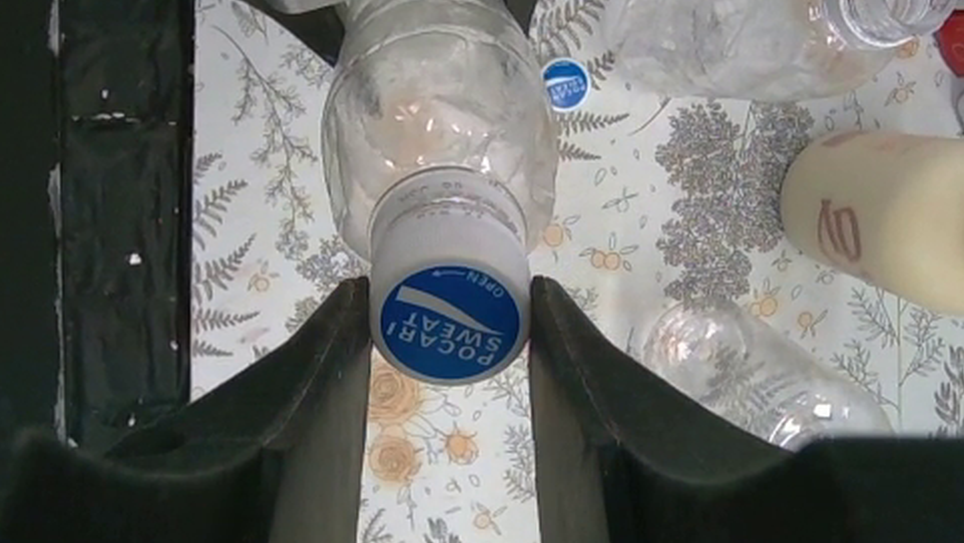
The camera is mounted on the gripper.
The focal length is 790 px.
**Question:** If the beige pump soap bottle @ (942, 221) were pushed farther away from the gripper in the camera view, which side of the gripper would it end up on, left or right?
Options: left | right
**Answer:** right

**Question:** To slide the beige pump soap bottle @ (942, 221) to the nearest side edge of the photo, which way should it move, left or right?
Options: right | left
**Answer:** right

